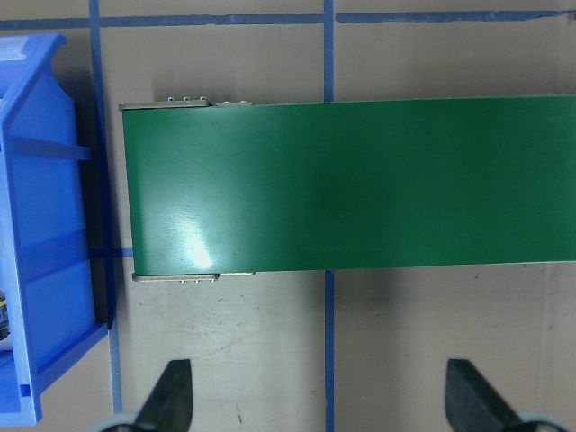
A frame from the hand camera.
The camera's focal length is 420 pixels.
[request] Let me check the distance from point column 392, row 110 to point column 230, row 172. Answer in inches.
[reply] About 6.1 inches.
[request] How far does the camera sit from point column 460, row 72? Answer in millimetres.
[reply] It's 432 millimetres away.
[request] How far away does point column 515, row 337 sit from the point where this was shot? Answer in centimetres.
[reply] 46.5 centimetres or so.
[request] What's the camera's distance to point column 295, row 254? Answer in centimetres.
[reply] 38.3 centimetres.
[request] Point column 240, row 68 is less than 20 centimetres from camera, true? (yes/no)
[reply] No.
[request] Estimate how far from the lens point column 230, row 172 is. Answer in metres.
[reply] Estimated at 0.377 metres.
